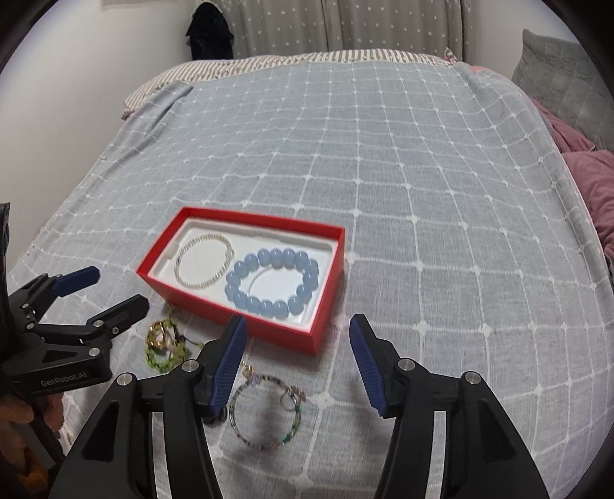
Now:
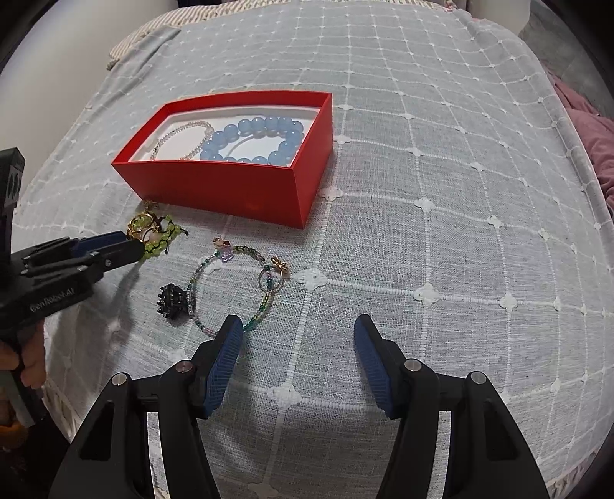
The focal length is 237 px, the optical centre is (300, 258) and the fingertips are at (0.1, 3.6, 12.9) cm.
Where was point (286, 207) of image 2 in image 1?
[302, 345]
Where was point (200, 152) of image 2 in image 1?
[225, 283]
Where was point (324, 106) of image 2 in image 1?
[338, 246]
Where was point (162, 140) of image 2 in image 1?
[183, 249]
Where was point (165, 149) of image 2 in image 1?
[187, 263]
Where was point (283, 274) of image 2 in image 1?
[300, 397]
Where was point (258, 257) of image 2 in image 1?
[282, 385]
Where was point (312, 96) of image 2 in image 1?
[328, 229]
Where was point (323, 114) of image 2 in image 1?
[337, 255]
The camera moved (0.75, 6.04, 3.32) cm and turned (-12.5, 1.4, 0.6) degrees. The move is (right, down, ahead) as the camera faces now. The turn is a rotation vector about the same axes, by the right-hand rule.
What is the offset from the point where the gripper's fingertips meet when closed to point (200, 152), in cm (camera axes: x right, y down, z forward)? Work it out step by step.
In image 1: (225, 283)
Lens distortion: too large to triangulate
Estimated depth ≈ 15.7 cm
Right of the camera ≈ -7.7 cm
Down from the camera ≈ -8.1 cm
Offset = (right, down, depth) - fingertips = (-7.7, -8.1, 15.7) - (0.1, 3.6, 12.9) = (-7.8, -11.7, 2.8) cm
Between the fingers? no
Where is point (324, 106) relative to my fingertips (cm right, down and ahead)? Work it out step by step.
In image 1: (338, 246)
Lens distortion: too large to triangulate
Estimated depth ≈ 14.2 cm
Right of the camera ≈ 1.7 cm
Down from the camera ≈ -10.7 cm
Offset = (right, down, depth) - fingertips = (1.7, -10.7, 14.2) - (0.1, 3.6, 12.9) = (1.6, -14.3, 1.3) cm
Between the fingers? no
